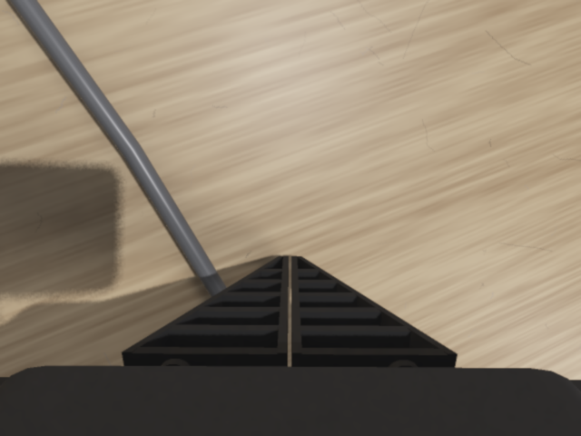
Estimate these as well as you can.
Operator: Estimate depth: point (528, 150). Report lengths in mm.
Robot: It's roughly 146 mm from the lens.
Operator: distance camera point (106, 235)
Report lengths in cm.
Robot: I'd say 11.5 cm.
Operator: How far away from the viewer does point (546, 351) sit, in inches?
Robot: That's 6.4 in.
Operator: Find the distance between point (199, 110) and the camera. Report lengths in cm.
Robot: I'd estimate 11.6 cm.
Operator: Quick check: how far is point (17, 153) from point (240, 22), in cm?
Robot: Best guess: 6.6 cm.
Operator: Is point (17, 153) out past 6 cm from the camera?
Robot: yes
